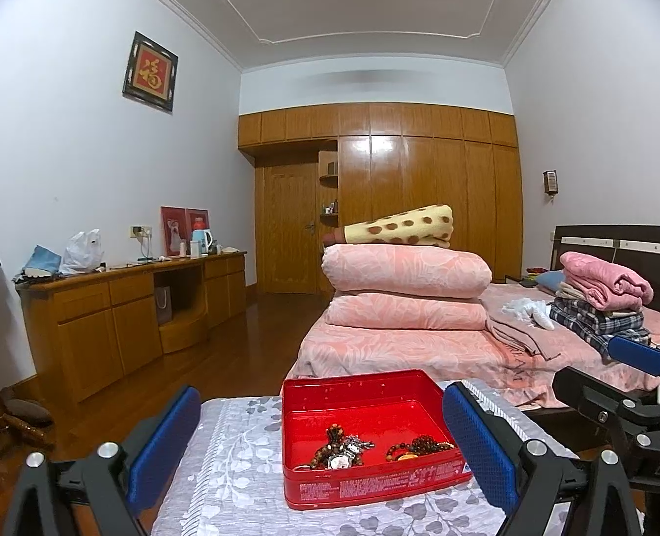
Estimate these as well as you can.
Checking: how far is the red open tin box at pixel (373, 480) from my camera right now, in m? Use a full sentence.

The red open tin box at pixel (373, 480) sits 0.265 m from the camera.

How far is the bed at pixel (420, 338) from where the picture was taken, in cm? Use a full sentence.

From the lens, the bed at pixel (420, 338) is about 101.2 cm away.

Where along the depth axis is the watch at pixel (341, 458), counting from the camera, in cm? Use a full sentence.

The distance between the lens and the watch at pixel (341, 458) is 33.6 cm.

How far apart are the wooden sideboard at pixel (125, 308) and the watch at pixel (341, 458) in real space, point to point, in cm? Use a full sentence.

The segment joining the wooden sideboard at pixel (125, 308) and the watch at pixel (341, 458) has a length of 159.0 cm.

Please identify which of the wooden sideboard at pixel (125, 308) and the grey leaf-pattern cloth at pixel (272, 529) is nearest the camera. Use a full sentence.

Comparing the wooden sideboard at pixel (125, 308) and the grey leaf-pattern cloth at pixel (272, 529), the smaller distance from the camera belongs to the grey leaf-pattern cloth.

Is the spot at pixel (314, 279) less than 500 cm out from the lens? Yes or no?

yes

